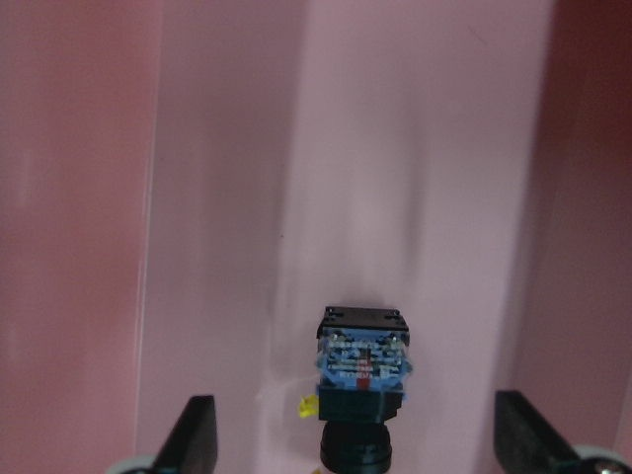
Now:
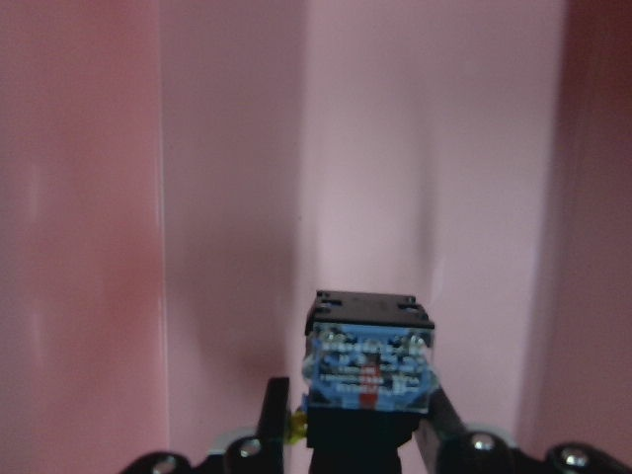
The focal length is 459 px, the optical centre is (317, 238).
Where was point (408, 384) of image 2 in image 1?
moved
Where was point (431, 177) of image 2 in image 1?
[420, 188]
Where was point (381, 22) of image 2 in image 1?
[378, 19]
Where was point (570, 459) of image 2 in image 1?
on the gripper
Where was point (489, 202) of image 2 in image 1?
[480, 220]
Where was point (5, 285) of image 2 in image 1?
out of view
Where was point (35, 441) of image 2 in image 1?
out of view
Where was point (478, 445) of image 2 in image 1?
on the gripper
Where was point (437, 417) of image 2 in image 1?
on the gripper
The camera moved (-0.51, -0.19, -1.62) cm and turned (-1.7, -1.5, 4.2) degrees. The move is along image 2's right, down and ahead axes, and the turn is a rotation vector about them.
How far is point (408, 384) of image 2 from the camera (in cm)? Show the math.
Match in image 1: it moved, so can't triangulate
Depth by eye ≈ 12.2 cm
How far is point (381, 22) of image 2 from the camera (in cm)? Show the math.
Match in image 1: (378, 19)
Lens distortion: small
Without the rotation = (378, 19) rotated by (1.7, 1.5, -4.2) degrees = (374, -3)
Disparity in y = -3 - 22 = -25 px
Pixels from centre = -3 - 238 = -241 px
Depth = (focal length * move down - pixels from centre * move ahead) / disparity = (459 * (-0.19) - (-241) * (-1.62)) / (-25) = (-87.21 - 390.42) / (-25) = -477.63 / (-25) = 19.1 cm
